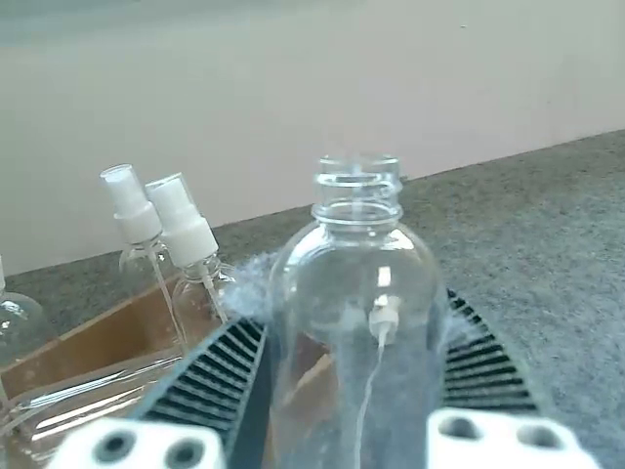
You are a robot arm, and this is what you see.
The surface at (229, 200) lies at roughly 47cm from the camera.
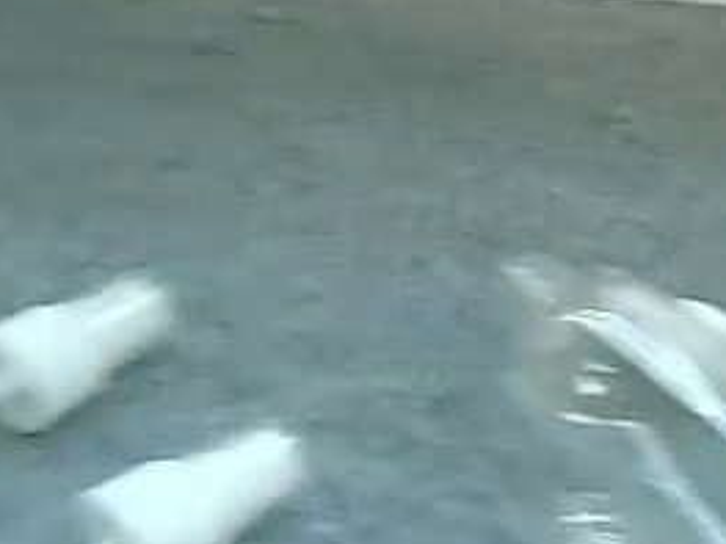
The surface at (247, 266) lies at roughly 32cm from the camera.
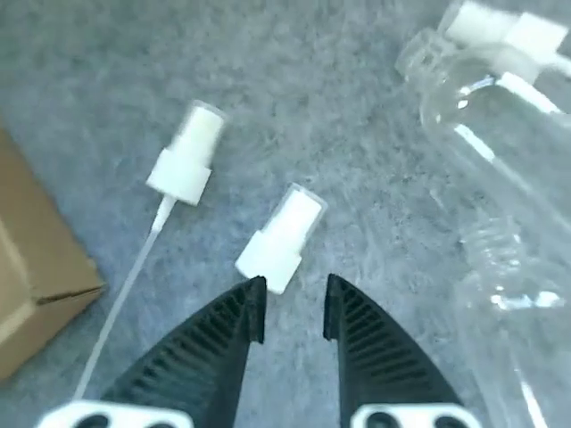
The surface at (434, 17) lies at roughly 17cm from the camera.
